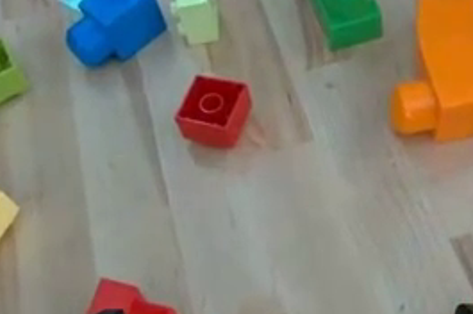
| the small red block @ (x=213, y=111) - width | 3.6 cm |
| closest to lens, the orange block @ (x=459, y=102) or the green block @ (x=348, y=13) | the orange block |
